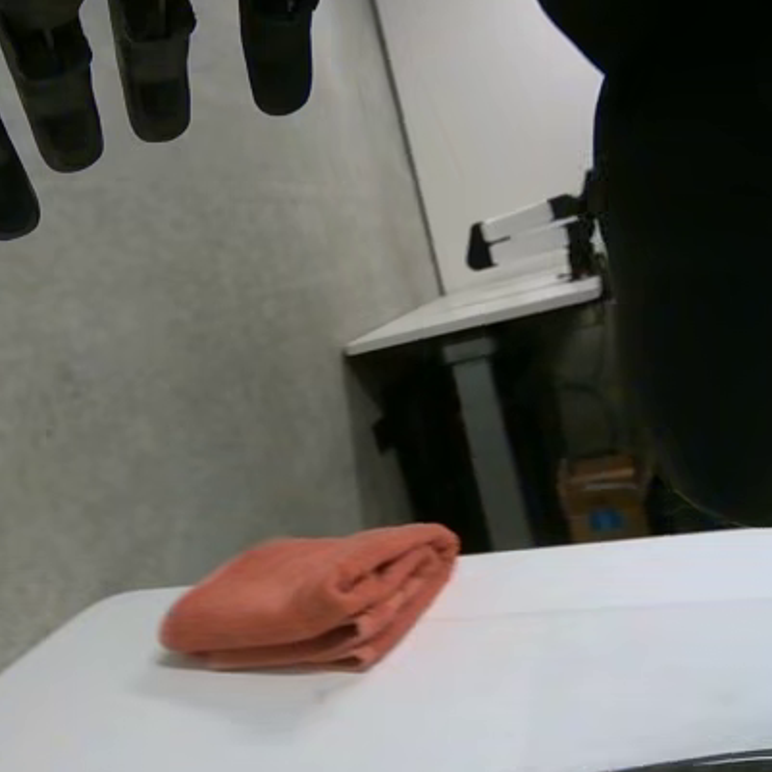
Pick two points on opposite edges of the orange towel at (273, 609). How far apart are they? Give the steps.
Real size ≈ 24.7 cm
Edge pixels: (162, 621), (443, 591)
Size in the image = √((443 - 162)² + (621 - 591)²) = 283 px
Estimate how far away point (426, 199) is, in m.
2.616
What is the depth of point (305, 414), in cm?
155.3
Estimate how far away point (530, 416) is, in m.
1.878
